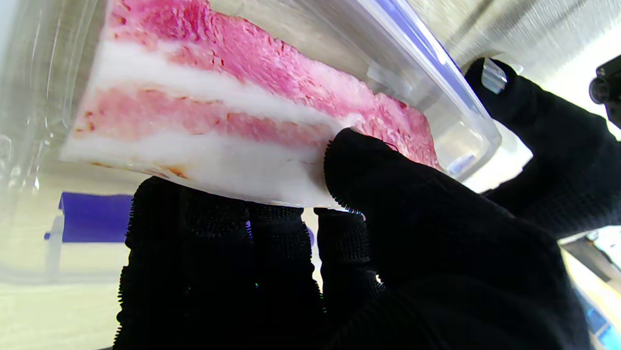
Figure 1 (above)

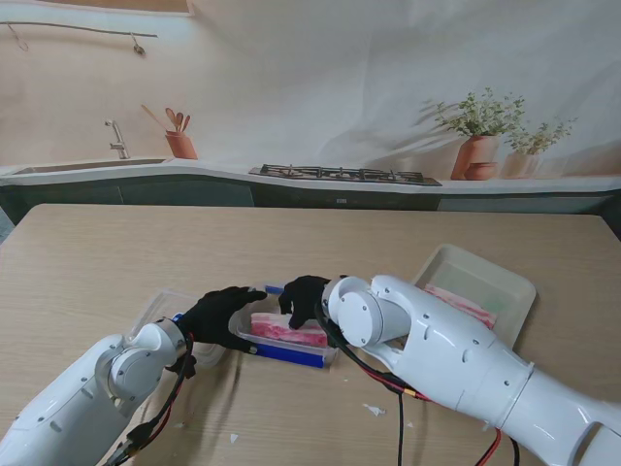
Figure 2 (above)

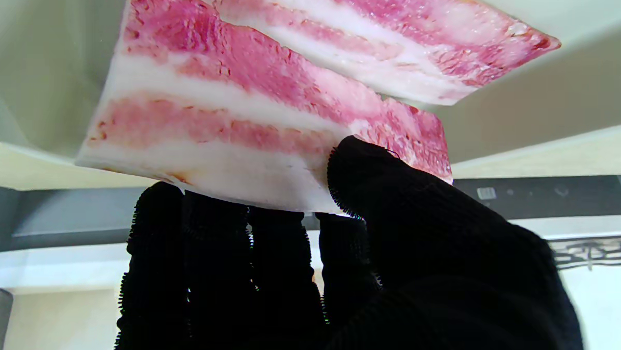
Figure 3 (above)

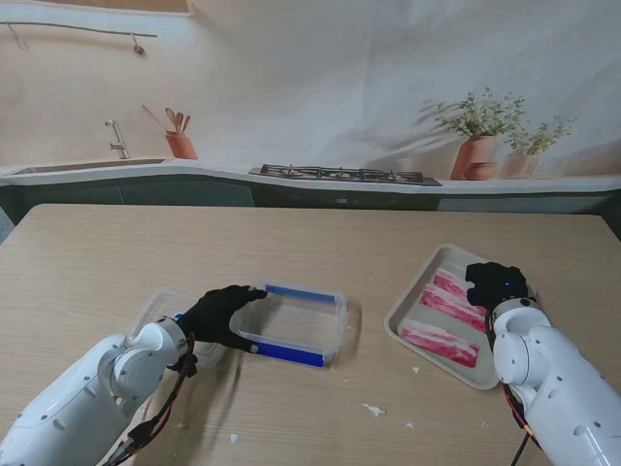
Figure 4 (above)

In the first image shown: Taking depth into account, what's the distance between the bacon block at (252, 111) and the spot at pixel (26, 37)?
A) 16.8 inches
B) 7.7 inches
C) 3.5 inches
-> C) 3.5 inches
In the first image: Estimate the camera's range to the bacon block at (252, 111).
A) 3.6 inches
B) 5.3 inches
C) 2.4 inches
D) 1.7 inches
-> A) 3.6 inches
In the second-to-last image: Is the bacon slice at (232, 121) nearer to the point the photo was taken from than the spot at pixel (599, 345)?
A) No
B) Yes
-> B) Yes
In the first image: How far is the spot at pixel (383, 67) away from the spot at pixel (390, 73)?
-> 0.3 inches
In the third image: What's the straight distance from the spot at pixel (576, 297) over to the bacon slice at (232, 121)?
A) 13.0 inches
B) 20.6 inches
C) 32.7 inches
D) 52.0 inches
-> B) 20.6 inches
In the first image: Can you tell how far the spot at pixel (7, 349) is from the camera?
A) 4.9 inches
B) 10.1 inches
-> B) 10.1 inches
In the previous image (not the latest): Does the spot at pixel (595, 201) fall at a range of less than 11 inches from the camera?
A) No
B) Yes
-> A) No
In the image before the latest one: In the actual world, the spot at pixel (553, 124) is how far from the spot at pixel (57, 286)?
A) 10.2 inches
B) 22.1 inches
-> B) 22.1 inches
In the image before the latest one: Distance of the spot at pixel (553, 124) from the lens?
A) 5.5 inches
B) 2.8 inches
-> A) 5.5 inches
